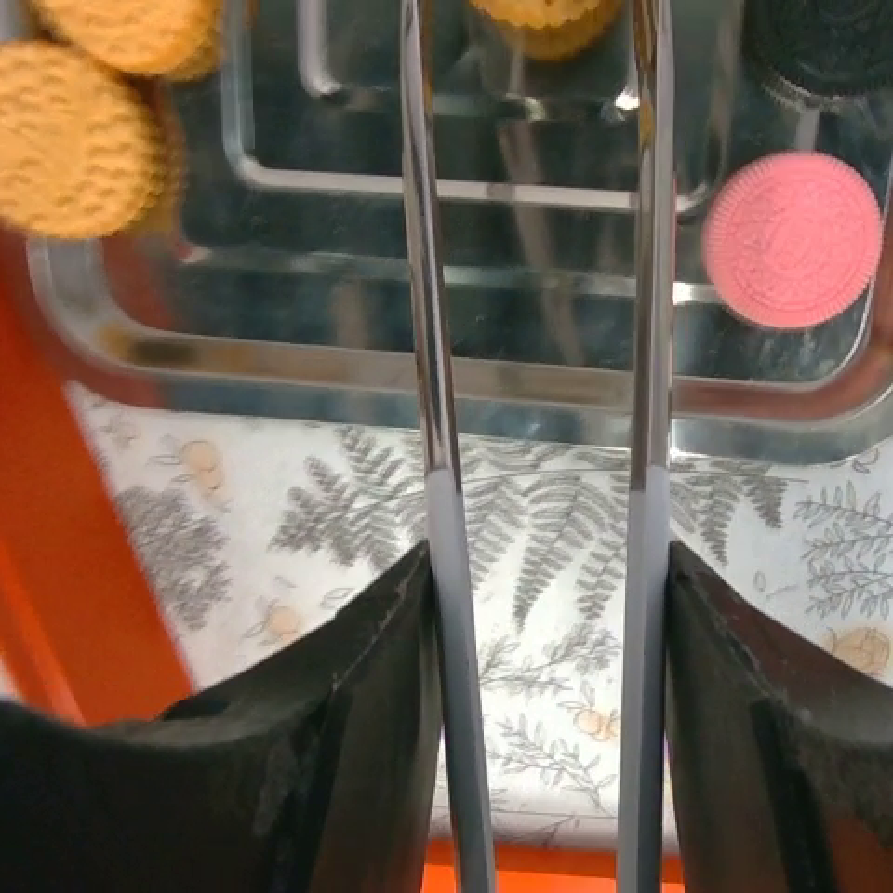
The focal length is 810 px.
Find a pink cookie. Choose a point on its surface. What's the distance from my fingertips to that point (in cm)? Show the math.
Where the fingertips would meet: pixel (554, 554), depth ~ 14.9 cm
Pink cookie: pixel (795, 227), depth ~ 20.6 cm
Ahead = object depth - fingertip depth = 20.6 - 14.9 = 5.7 cm
Right of the fingertips ~ 6.2 cm
Down from the fingertips ~ -7.7 cm
Distance = sqrt(ahead**2 + right**2 + down**2) = sqrt(5.7**2 + 6.2**2 + (-7.7)**2) = 11.4 cm
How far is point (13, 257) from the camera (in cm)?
22.4
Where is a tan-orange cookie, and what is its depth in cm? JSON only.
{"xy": [49, 125], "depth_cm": 20.4}
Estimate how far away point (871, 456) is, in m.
0.230
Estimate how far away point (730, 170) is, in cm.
20.9
